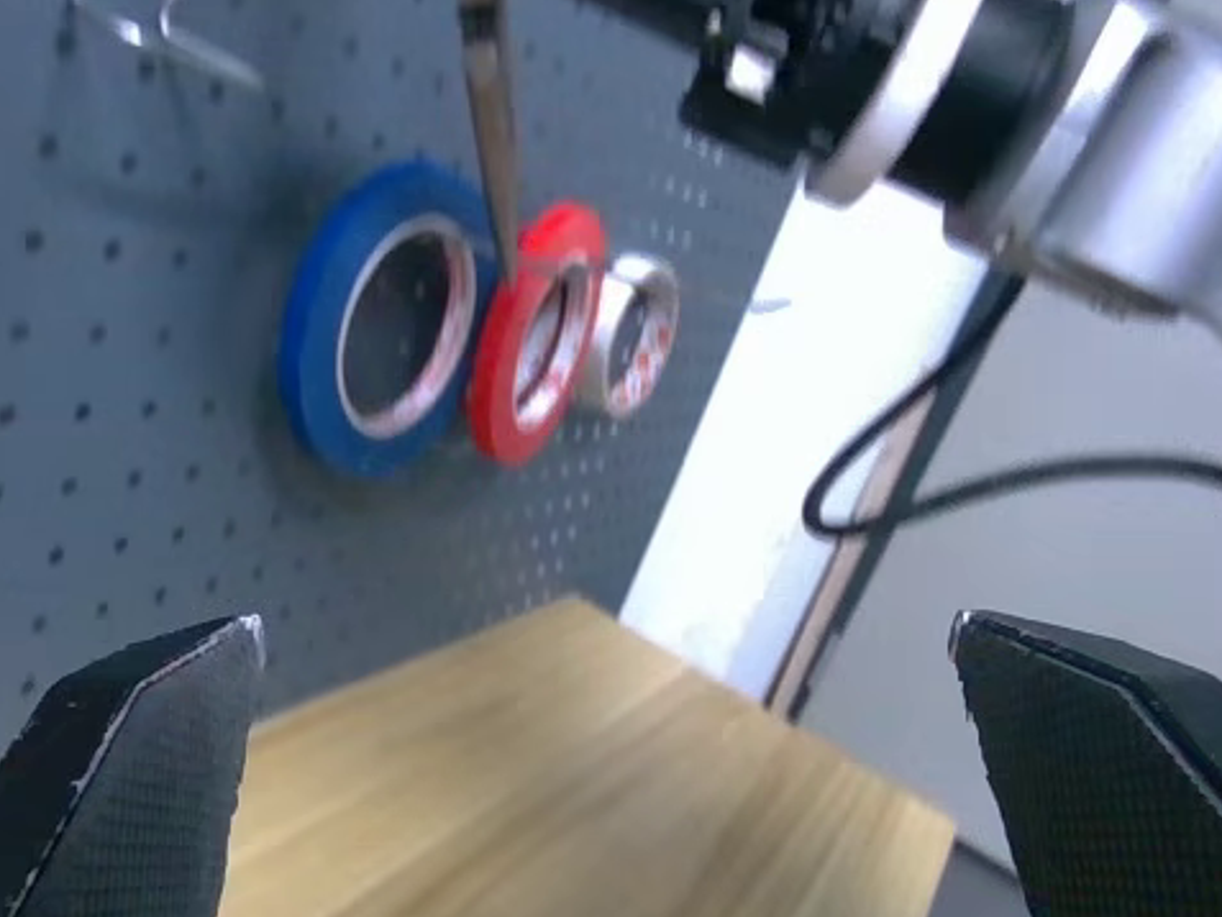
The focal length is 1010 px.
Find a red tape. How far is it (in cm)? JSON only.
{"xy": [513, 416], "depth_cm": 45.1}
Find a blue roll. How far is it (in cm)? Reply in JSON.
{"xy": [411, 198], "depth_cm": 33.6}
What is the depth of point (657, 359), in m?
0.556
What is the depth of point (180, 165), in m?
0.272
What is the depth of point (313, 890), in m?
0.385
